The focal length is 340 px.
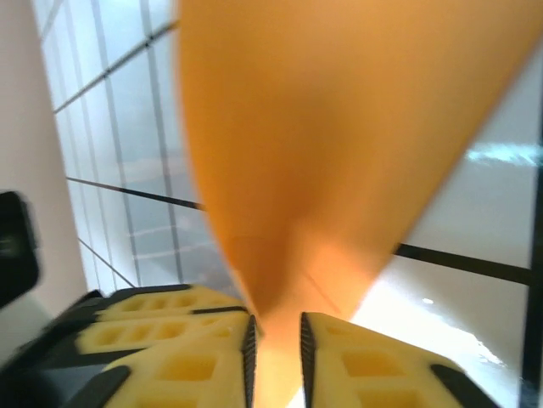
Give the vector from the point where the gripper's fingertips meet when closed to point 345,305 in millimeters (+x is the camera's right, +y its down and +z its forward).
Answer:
(25, 1, 26)

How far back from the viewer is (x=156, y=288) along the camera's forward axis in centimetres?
15.5

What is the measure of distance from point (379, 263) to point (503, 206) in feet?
0.13

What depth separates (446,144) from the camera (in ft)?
0.28

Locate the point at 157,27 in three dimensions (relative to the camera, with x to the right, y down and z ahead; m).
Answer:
(-0.067, -0.105, 0.195)

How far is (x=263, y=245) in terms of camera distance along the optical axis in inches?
5.38

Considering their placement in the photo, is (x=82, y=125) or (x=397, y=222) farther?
(x=82, y=125)

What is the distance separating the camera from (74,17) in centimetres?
32.8

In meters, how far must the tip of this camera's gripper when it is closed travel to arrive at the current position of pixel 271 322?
0.05

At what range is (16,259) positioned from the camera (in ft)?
0.43

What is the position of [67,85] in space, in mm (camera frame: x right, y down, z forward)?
(-251, -151, 409)

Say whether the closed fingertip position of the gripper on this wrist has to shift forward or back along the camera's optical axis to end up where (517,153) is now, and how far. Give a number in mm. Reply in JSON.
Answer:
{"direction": "back", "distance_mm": 20}

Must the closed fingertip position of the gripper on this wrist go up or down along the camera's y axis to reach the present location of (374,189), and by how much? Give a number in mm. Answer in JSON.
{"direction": "up", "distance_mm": 40}

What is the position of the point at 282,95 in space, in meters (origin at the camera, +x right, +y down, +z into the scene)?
(0.004, -0.041, 0.122)

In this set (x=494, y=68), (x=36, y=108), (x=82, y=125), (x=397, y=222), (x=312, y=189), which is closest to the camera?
(x=494, y=68)

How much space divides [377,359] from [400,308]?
0.04 m

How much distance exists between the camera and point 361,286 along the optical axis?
0.11 meters

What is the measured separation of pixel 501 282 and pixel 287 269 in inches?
2.85

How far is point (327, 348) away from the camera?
69 millimetres

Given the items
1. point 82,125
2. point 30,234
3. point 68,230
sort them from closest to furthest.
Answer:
point 30,234 < point 82,125 < point 68,230

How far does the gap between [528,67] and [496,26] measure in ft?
0.04

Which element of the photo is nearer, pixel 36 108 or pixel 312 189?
pixel 312 189

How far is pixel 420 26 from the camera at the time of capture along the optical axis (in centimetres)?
8.4

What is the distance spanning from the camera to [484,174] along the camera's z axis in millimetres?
79

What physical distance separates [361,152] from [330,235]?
0.03m

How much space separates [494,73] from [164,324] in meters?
0.12

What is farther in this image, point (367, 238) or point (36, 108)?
point (36, 108)
